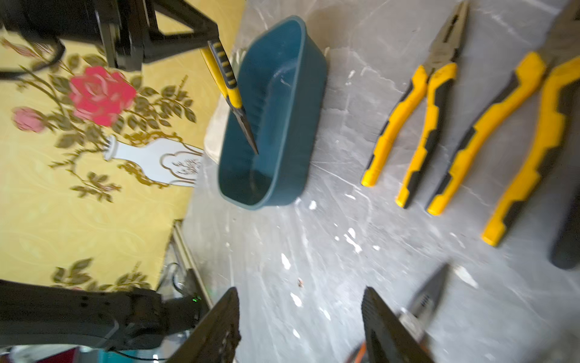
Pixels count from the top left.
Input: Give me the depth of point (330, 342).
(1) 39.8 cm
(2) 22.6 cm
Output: (2)
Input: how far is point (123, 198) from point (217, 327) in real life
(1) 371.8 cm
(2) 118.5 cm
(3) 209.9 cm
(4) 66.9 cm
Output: (4)
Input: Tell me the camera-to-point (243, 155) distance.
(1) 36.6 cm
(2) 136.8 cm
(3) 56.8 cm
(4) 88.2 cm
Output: (1)
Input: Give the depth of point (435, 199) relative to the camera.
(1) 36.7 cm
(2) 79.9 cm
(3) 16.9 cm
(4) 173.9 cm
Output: (3)
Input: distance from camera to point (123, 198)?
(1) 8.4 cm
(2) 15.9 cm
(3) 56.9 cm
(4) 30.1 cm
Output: (3)
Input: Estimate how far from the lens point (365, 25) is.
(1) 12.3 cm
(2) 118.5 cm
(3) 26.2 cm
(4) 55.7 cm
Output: (3)
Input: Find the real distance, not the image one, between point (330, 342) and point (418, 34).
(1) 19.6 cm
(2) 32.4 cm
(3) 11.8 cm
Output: (2)
